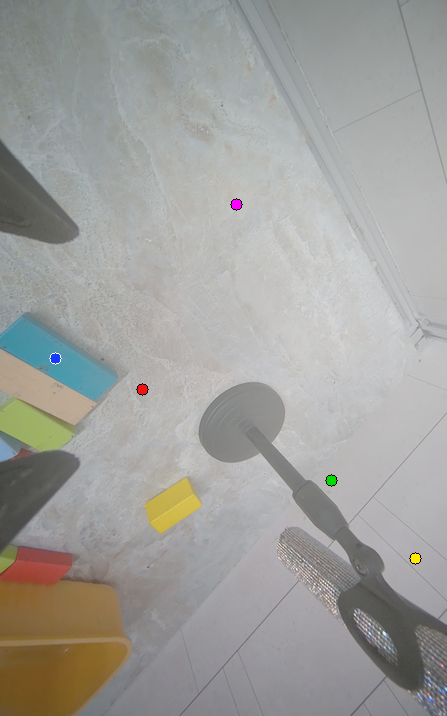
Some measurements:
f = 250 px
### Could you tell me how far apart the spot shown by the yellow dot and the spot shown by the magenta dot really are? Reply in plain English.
The distance of the spot shown by the yellow dot from the spot shown by the magenta dot is about 48.5 centimetres.

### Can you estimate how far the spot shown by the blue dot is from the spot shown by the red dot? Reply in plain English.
The spot shown by the red dot and the spot shown by the blue dot sit about 8.1 centimetres from each other.

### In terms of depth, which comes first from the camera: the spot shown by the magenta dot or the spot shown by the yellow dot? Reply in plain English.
Between the spot shown by the magenta dot and the spot shown by the yellow dot, the one closer to the camera is the spot shown by the magenta dot.

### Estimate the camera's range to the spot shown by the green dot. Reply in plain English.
The depth at the spot shown by the green dot is 43.4 centimetres.

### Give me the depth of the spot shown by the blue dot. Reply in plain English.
Relative to the camera, the spot shown by the blue dot sits at a depth of 20.1 centimetres.

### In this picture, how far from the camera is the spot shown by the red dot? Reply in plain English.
The depth at the spot shown by the red dot is 25.5 centimetres.

